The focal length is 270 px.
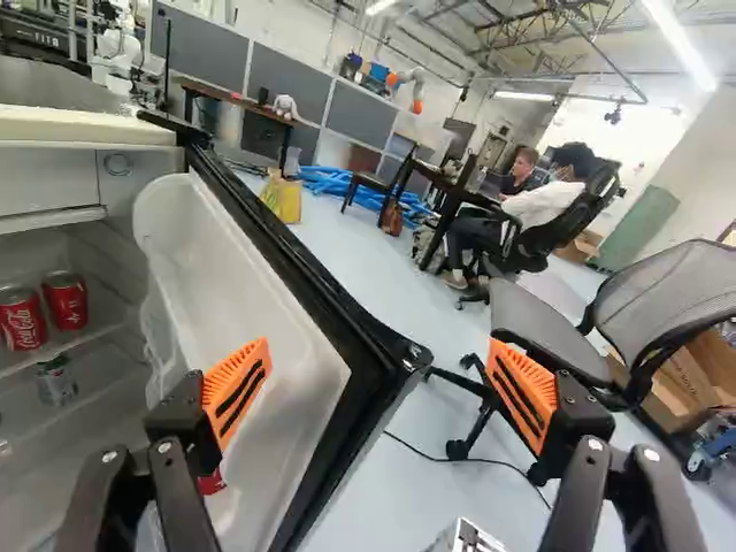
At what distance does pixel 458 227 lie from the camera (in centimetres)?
225.4

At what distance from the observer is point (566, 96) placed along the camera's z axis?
573.4 centimetres

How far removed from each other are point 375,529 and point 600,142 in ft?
23.85

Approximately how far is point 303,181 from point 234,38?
1396 mm

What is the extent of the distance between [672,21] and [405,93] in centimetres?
314.3

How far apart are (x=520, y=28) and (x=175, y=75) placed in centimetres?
619.9

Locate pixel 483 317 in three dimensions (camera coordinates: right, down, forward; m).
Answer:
(0.824, 0.241, 2.157)

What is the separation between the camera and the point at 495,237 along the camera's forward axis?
79.86 inches

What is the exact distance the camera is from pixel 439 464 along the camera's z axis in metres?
1.01

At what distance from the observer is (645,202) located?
4888 millimetres

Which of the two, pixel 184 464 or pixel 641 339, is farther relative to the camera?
pixel 641 339

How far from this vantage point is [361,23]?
5765mm

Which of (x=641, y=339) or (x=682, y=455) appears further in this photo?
(x=682, y=455)

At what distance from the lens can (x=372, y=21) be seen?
5.78 metres

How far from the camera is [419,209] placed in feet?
12.10

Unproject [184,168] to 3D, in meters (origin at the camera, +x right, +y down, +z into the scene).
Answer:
(-0.300, -0.184, 0.420)

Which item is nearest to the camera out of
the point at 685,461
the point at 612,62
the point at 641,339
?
the point at 641,339

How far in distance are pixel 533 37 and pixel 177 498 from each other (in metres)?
7.76

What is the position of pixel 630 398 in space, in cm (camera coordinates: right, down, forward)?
(76.9, 33.9, 82.2)

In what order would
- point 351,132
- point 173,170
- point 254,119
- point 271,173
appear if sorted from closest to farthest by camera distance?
1. point 173,170
2. point 271,173
3. point 254,119
4. point 351,132

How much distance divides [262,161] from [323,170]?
0.71 m

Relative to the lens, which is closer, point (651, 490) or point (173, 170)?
point (651, 490)

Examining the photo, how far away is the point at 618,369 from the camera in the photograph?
164.6 cm
